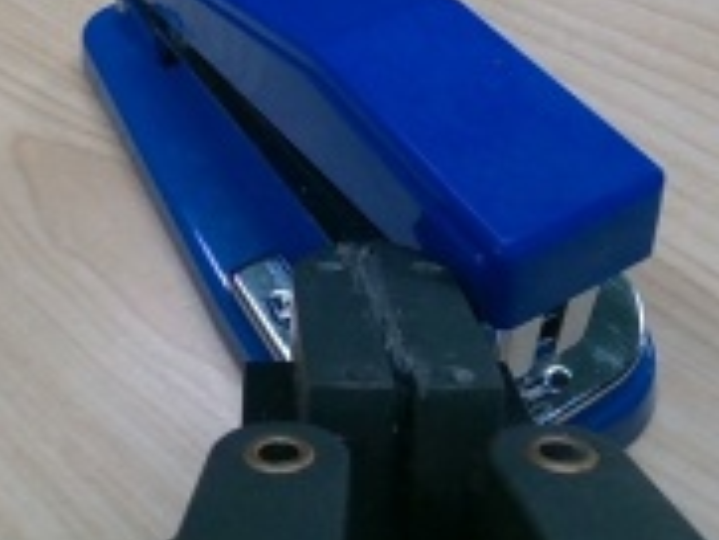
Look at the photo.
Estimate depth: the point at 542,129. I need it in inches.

Roughly 3.8 inches

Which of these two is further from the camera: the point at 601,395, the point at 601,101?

The point at 601,101

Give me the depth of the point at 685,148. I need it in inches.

Roughly 6.9 inches

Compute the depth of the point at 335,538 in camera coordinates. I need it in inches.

Roughly 2.4 inches

